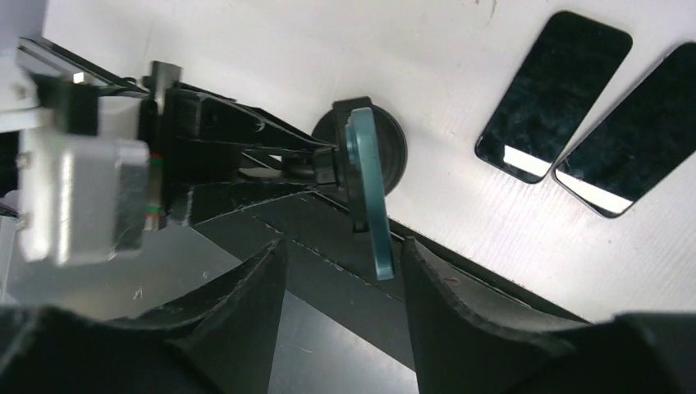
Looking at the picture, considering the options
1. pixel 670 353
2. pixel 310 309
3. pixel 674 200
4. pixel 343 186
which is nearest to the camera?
pixel 670 353

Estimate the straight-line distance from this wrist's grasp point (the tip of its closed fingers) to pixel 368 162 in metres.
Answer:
0.039

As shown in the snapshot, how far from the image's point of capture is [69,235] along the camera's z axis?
0.115m

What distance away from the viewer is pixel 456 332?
0.074 meters

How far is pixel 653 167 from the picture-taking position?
1.002 feet

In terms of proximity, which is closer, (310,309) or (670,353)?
(670,353)

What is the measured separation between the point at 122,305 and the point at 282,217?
355mm

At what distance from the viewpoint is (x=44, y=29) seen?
1.818 feet

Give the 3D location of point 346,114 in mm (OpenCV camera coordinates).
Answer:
(-1, -49, 204)

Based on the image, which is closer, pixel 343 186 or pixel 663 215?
pixel 343 186

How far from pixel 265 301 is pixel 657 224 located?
365mm

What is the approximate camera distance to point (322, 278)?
0.439m

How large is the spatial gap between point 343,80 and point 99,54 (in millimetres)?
390

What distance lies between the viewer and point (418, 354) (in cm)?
11.3

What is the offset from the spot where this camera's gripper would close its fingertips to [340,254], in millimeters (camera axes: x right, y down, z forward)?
(-9, 48, 276)

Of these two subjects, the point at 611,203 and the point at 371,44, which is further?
the point at 371,44

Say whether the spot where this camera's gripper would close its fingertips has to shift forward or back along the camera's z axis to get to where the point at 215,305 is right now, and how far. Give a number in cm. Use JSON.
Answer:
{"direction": "back", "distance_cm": 6.7}

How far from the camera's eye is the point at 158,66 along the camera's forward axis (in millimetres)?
165

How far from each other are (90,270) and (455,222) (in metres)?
0.602

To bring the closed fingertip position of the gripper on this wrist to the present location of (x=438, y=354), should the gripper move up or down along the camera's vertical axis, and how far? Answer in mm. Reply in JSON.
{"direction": "down", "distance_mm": 21}

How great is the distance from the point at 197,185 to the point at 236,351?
11.5cm

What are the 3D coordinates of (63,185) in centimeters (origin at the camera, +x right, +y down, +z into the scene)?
(-9.0, -0.5, 11.1)

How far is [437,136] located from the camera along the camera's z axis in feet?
1.215

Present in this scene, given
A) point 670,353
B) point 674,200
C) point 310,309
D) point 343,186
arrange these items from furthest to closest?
point 310,309
point 674,200
point 343,186
point 670,353

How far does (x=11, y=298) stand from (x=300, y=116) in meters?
0.719

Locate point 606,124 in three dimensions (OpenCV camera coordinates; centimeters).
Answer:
(23.0, -6.8, 31.4)

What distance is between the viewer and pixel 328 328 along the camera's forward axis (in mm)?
443
